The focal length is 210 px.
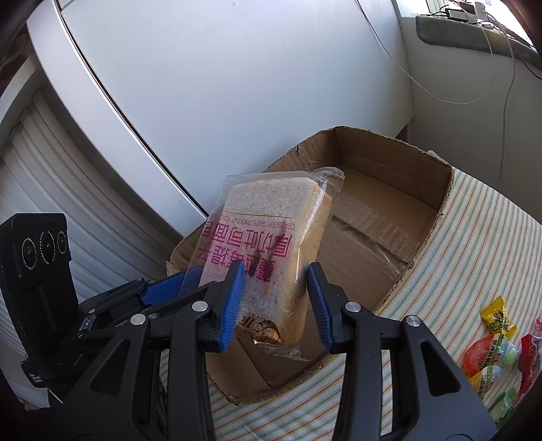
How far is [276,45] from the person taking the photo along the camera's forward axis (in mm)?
199

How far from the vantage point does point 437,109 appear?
382 mm

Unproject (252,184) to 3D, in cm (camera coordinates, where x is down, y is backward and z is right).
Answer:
(-2.1, -14.4, -1.4)

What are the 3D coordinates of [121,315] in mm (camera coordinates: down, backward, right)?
(78, -115, -116)

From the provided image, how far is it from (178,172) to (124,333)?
0.625 ft

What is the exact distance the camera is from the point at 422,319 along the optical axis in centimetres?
12.4

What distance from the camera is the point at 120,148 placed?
0.514 feet

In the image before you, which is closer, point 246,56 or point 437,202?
point 437,202

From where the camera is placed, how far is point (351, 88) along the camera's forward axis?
301 mm

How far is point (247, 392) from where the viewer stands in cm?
13.6

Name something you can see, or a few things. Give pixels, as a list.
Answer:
- red packet (532,356)
- striped tablecloth (474,244)
- yellow candy (498,321)
- open cardboard box (436,209)

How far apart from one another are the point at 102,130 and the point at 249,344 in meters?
0.247

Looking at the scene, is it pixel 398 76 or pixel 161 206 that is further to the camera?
pixel 398 76

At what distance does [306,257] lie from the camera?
112mm

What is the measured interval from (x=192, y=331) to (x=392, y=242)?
7.29 inches

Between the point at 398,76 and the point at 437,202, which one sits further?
the point at 398,76

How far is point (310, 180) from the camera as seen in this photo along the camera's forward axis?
0.123 metres

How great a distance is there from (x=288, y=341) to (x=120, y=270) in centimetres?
40.5
